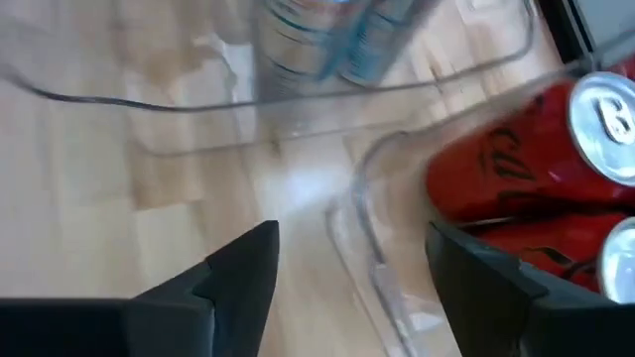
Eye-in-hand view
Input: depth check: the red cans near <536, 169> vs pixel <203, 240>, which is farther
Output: Pixel <203, 240> is deeper.
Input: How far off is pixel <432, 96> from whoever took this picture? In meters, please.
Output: Maybe 0.284 m.
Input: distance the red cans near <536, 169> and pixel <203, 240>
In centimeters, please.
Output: Close to 20.2 cm.
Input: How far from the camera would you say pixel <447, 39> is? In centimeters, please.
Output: It's 30.3 cm away.
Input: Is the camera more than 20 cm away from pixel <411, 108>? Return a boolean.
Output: true
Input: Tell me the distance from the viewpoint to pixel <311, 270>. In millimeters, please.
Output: 228 mm or so.
